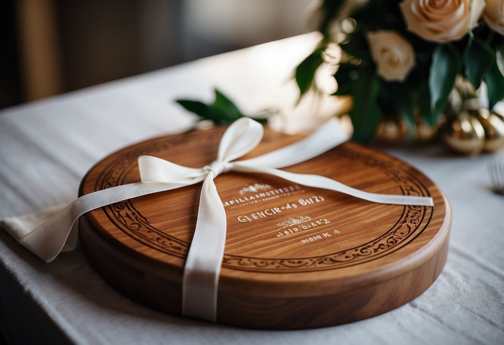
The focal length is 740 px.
From the look of it, the ribbon tail seen at <340, 187> is 638 mm from the camera.
The z-distance from the camera to the gold ornament seen at <464, 134> is 773 mm.
Between the eucalyptus sprig seen at <217, 110> and the bow loop seen at <166, 171>, the one that lies farther from the camera is the eucalyptus sprig.
